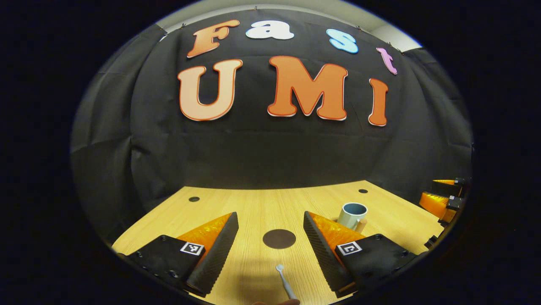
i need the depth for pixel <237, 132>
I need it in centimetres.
Depth: 53.3 cm.
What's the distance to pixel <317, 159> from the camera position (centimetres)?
The depth is 60.0 cm.
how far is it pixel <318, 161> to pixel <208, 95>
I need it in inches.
About 23.2 in, straight-line.
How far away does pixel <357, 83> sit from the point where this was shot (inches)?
It's roughly 19.0 in from the lens.
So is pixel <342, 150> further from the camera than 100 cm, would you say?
No.
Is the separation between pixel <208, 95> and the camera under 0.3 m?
No.
